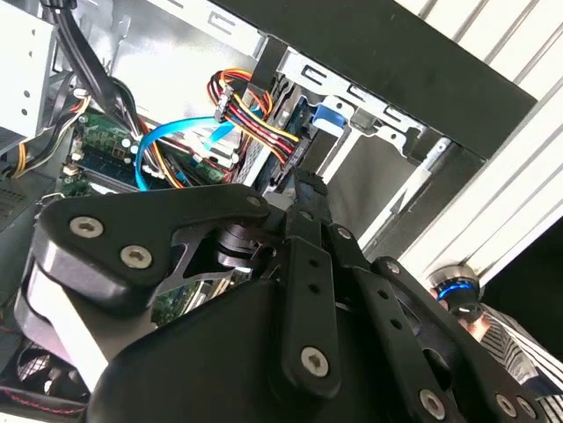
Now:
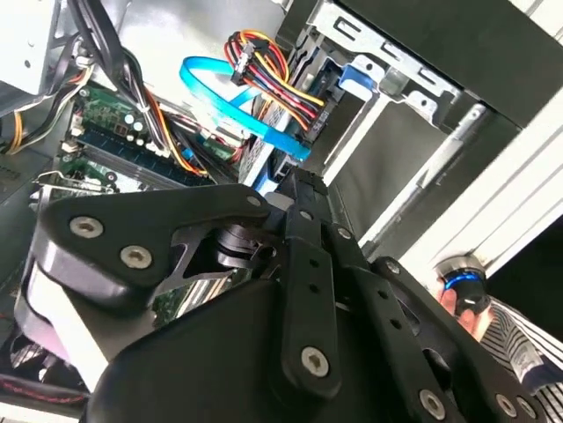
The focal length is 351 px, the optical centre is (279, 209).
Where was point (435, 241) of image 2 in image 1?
[428, 252]
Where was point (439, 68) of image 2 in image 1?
[402, 108]
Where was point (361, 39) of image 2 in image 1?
[328, 83]
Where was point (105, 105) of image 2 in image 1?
[103, 130]
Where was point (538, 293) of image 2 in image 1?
[534, 301]
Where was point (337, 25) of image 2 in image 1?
[304, 73]
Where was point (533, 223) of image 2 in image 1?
[525, 233]
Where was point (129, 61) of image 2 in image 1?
[122, 93]
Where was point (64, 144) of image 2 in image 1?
[65, 168]
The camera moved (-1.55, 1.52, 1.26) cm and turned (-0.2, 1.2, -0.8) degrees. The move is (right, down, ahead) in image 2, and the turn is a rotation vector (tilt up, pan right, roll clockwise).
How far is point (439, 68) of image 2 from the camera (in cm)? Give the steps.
Match in image 1: (402, 108)
Lens distortion: small
With the camera's turn undone = (402, 108) rotated by (0.2, -1.2, 0.8) degrees = (395, 109)
Disparity in x = 395 - 439 = -44 px
Pixels from centre = 395 - 279 = 116 px
Depth = (focal length * move right - pixels from centre * move ahead) / disparity = (351 * (-1.55) - 116 * 1.26) / (-44) = (-544.05 - 146.16) / (-44) = -690.21 / (-44) = 15.7 cm
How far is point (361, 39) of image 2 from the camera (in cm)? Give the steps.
Match in image 1: (328, 83)
Lens distortion: small
With the camera's turn undone = (328, 83) rotated by (0.2, -1.2, 0.8) degrees = (322, 83)
Disparity in y = 83 - 39 = 44 px
Pixels from centre = 83 - 209 = -126 px
Depth = (focal length * move down - pixels from centre * move ahead) / disparity = (351 * 1.52 - (-126) * 1.26) / 44 = (533.52 - (-158.76)) / 44 = 692.28 / 44 = 15.7 cm
